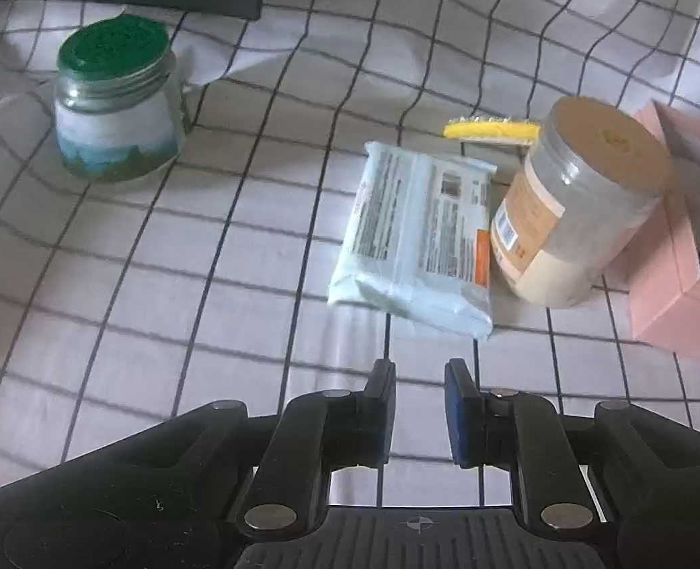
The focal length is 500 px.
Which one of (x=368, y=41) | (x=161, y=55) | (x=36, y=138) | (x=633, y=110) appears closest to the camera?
(x=161, y=55)

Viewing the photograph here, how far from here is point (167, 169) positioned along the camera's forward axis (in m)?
0.291

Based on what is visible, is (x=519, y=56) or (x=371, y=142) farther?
(x=519, y=56)

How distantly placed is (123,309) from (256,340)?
0.071 metres

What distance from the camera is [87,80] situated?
0.215 meters

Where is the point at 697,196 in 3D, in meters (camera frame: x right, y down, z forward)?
(0.272, -0.067, 0.324)

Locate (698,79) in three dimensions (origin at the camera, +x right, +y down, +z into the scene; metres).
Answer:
(0.308, -0.182, 0.343)

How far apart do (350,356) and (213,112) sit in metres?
0.192

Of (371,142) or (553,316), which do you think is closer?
(553,316)

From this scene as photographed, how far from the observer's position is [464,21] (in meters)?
0.332

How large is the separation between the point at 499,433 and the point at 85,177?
255mm

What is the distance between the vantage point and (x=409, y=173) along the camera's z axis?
0.981 ft

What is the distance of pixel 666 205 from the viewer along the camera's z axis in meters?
0.273

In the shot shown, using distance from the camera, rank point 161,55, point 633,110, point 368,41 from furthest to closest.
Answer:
1. point 633,110
2. point 368,41
3. point 161,55

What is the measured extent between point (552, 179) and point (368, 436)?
17.2 cm

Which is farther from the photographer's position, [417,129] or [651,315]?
[417,129]

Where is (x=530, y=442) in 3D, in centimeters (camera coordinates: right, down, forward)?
(3.0, 2.8, 7.9)

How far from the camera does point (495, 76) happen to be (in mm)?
348

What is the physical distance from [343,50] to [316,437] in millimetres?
306

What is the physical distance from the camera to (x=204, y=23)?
32.1 centimetres

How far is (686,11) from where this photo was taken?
30.4cm

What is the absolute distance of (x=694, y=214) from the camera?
1.023 ft

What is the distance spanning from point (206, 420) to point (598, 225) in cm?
20.3
